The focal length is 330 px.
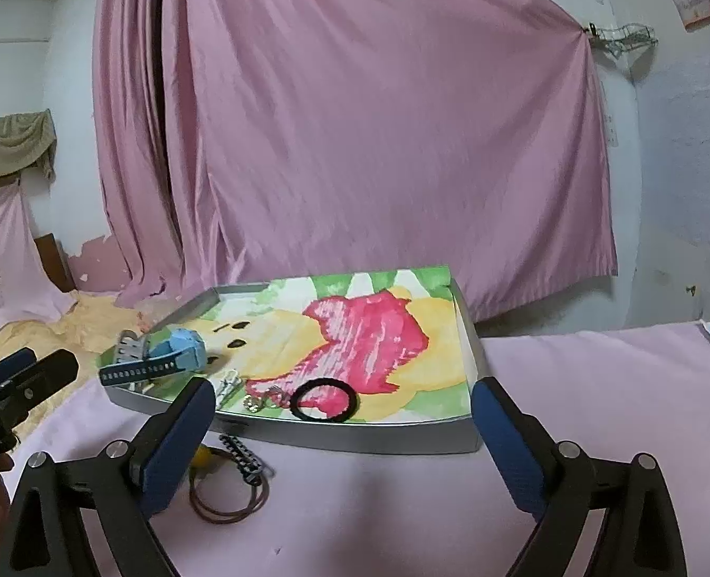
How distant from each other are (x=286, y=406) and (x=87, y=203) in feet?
6.990

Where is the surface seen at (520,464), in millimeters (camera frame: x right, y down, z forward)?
(45, 47, 70)

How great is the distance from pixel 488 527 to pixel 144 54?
179.6cm

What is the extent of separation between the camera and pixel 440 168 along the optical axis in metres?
0.921

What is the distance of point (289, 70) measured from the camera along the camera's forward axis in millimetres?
893

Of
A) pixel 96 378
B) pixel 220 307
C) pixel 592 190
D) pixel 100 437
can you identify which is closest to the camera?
pixel 100 437

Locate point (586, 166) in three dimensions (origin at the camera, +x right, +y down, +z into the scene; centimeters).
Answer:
(76.3, -39.8, 80.7)

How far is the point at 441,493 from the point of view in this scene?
16.0 cm

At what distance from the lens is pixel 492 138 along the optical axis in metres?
0.856

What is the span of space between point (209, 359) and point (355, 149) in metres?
0.821

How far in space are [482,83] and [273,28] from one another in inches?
29.16

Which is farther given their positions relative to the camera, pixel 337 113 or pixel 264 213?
pixel 264 213

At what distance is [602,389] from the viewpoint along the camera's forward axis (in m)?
0.205

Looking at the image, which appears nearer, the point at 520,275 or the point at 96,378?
the point at 96,378

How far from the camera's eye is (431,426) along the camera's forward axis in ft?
0.567

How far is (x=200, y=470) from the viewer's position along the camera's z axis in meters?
0.184

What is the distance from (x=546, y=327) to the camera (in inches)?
44.90

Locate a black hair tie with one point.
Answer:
(324, 399)
